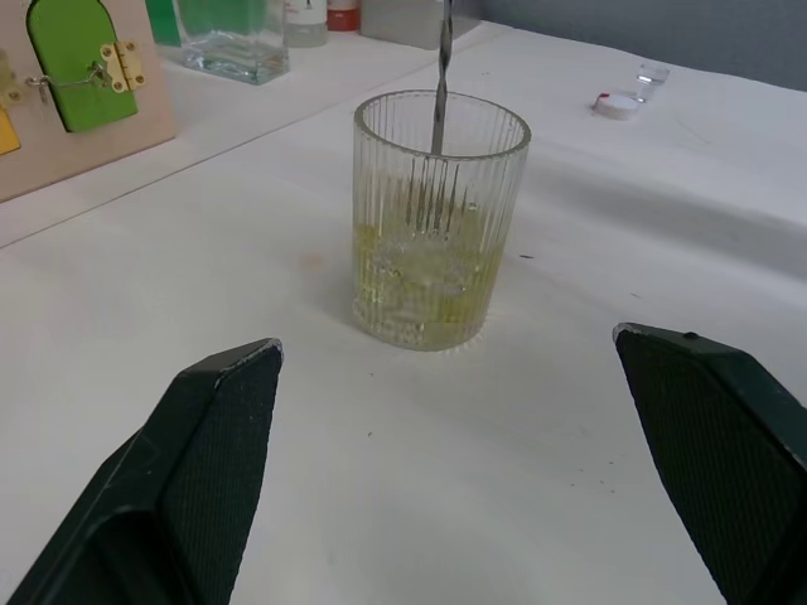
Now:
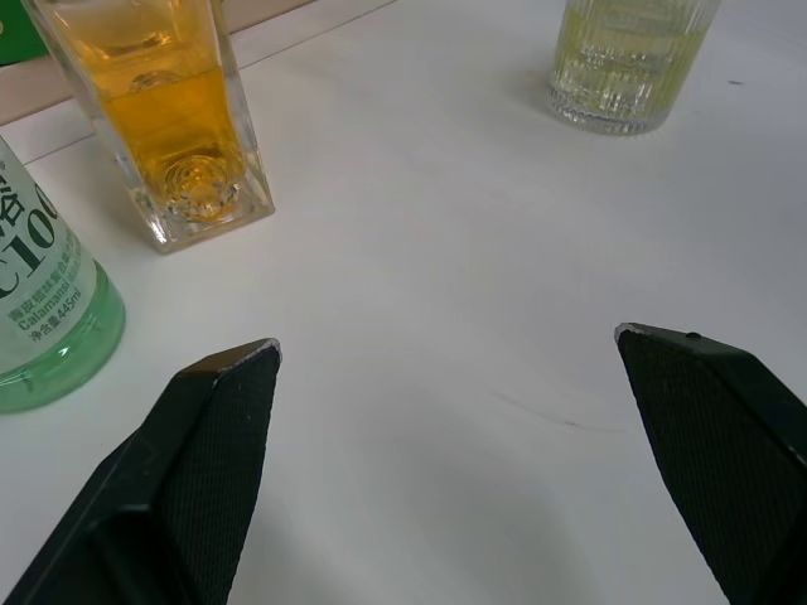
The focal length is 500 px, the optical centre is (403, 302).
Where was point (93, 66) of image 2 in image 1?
out of view
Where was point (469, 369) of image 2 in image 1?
out of view
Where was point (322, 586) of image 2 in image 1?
out of view
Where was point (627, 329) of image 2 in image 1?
on the gripper
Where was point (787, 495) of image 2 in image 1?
on the gripper
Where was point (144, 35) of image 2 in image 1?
out of view
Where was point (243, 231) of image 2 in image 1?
out of view
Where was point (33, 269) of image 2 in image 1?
out of view
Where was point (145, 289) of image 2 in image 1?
out of view
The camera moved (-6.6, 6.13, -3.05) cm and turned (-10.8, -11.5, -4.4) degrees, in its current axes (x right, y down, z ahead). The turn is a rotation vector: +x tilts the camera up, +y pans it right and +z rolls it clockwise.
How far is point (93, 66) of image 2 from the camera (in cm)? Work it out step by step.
In image 1: out of view, so can't triangulate
Depth by eye ~ 15.4 cm
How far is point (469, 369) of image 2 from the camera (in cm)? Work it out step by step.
In image 1: out of view, so can't triangulate
Depth by eye ~ 17.8 cm
